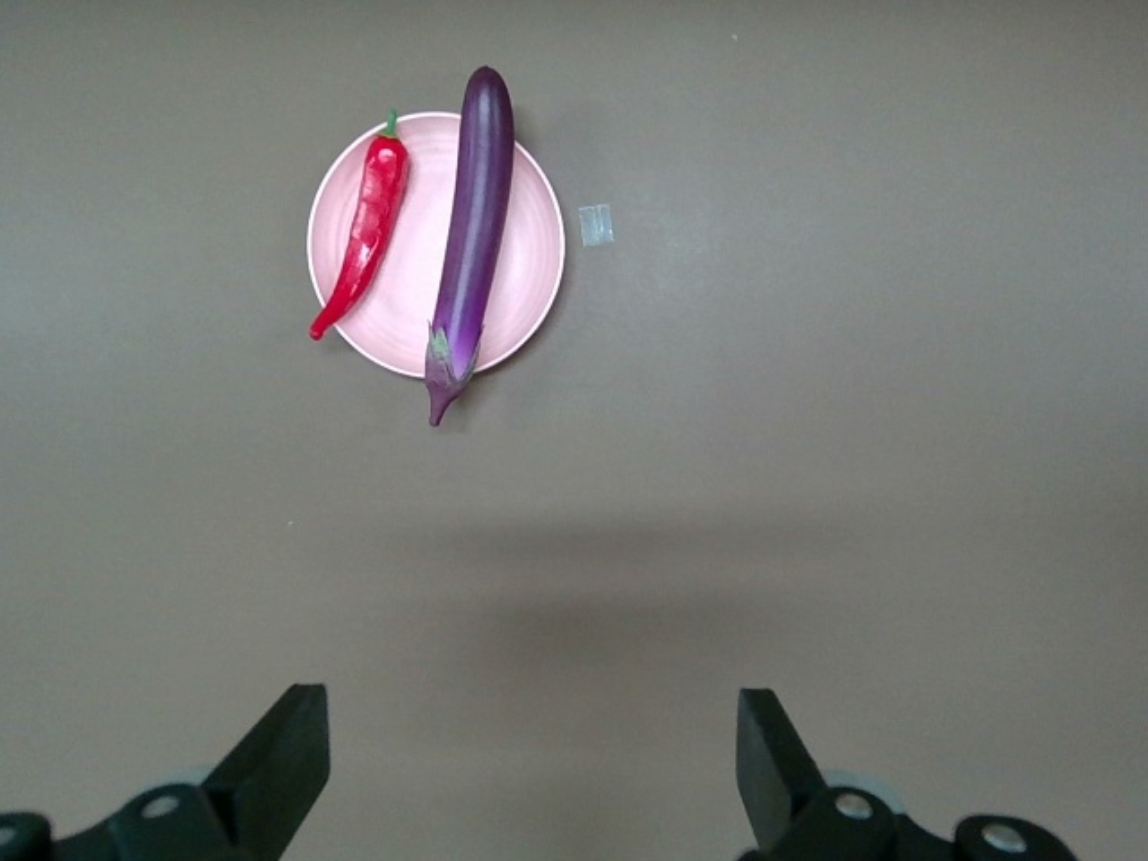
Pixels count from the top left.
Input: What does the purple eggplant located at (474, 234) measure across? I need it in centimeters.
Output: Best guess: 3.7 cm.
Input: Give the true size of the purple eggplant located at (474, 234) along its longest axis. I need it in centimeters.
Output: It's about 23.6 cm long.
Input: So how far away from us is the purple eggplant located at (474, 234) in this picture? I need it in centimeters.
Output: Depth: 49.2 cm.
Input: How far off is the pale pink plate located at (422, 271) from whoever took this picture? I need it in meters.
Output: It's 0.548 m away.
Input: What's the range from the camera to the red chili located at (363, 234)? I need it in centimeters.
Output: I'd estimate 52.6 cm.
